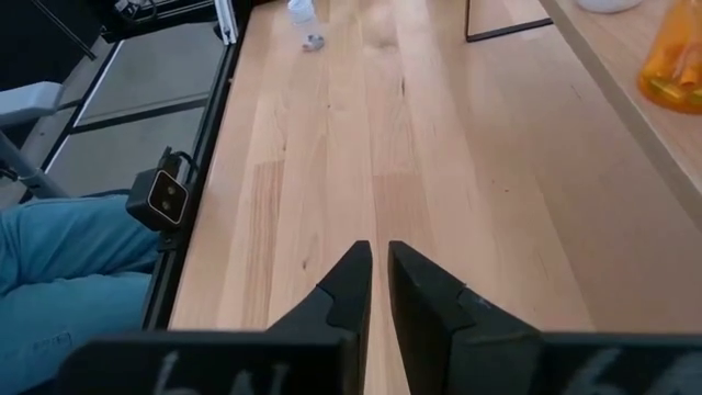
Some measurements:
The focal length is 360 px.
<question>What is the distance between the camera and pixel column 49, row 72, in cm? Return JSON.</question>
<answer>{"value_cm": 237.5}</answer>
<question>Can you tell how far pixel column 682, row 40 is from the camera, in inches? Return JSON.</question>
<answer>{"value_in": 5.9}</answer>
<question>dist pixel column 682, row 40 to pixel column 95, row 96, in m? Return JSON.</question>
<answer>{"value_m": 2.776}</answer>
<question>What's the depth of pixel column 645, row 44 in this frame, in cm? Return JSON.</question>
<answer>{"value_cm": 17.0}</answer>
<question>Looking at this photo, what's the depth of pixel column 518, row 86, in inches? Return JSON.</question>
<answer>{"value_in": 14.6}</answer>
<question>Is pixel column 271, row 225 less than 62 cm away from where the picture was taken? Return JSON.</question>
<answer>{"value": true}</answer>
